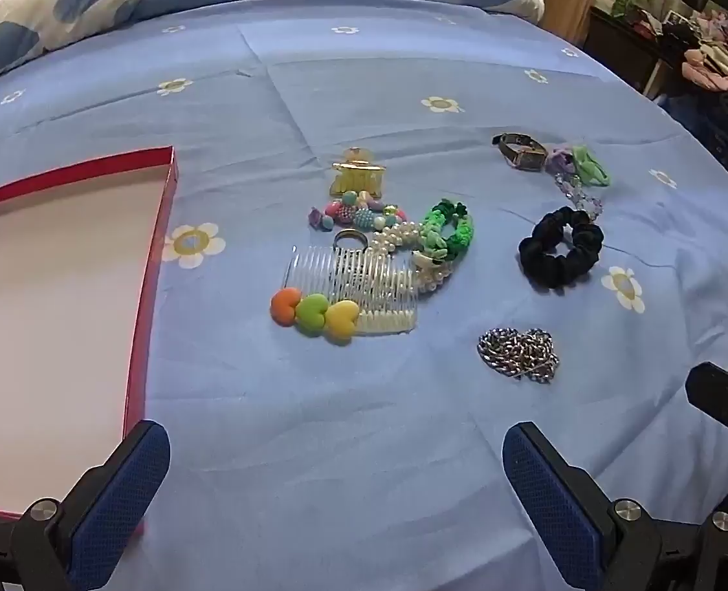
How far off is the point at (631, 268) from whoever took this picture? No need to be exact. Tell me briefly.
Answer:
Around 290 mm.
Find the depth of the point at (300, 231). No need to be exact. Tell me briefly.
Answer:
It's 278 mm away.
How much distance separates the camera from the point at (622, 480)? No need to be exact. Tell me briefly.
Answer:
177 mm or so.
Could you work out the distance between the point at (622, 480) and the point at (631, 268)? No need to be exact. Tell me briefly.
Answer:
I'd say 190 mm.
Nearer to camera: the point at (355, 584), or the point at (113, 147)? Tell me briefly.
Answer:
The point at (355, 584) is closer to the camera.
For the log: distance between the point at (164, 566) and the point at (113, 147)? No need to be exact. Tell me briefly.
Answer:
About 375 mm apart.
